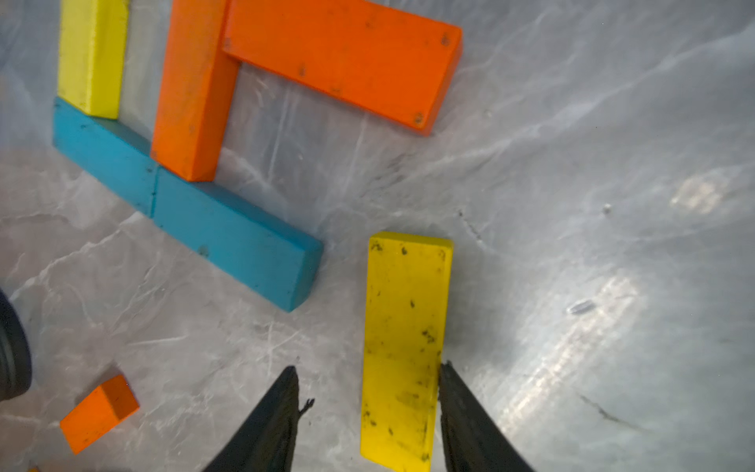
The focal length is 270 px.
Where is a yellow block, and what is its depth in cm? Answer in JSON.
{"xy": [410, 261], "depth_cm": 9.4}
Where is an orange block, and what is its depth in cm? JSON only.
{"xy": [108, 405], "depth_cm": 18.5}
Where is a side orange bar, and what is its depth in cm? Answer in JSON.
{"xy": [376, 56], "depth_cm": 8.8}
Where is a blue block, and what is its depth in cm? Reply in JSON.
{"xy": [263, 251], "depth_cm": 11.5}
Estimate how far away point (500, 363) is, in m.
0.103
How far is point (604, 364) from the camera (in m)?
0.090
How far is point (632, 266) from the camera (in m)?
0.084
